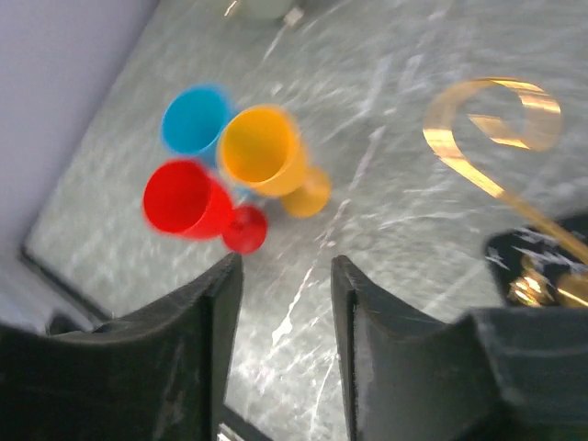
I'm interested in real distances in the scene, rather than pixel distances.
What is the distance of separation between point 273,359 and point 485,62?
0.482 m

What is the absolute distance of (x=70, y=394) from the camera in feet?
0.161

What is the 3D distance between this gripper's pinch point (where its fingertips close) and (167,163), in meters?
0.284

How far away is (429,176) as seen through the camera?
1.524 ft

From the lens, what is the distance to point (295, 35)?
574 millimetres

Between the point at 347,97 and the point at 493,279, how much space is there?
0.310 metres

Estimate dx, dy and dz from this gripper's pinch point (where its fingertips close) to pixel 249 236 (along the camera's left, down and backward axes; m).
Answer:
(0.070, 0.010, -0.364)

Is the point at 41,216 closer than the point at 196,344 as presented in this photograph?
No

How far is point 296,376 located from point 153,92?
52.6 cm

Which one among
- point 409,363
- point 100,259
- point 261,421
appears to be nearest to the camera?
point 409,363

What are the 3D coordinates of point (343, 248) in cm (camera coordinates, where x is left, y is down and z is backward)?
(-5.6, 4.0, -47.7)

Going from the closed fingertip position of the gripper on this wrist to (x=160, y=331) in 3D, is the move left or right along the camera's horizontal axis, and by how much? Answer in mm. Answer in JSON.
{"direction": "left", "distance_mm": 26}

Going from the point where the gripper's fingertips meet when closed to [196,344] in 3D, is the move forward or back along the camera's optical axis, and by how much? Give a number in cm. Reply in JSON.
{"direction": "back", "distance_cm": 5.2}

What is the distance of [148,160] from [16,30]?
264 millimetres

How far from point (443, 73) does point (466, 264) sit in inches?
10.17

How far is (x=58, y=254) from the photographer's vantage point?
0.620 metres

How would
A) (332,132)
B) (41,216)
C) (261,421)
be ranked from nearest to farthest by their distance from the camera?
(261,421), (332,132), (41,216)

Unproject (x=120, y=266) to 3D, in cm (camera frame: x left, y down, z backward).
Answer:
(28.8, 7.8, -57.5)

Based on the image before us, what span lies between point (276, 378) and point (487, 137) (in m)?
0.410

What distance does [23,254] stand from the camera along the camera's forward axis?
0.647 m

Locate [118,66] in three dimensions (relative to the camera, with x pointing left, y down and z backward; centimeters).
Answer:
(35.7, -29.5, -69.8)

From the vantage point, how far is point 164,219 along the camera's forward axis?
39.4 centimetres

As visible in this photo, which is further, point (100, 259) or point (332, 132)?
point (100, 259)

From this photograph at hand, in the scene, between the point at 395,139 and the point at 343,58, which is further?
the point at 343,58

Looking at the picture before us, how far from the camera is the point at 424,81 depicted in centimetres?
49.5

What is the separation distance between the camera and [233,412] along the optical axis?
0.473 meters

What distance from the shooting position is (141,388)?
0.064 metres
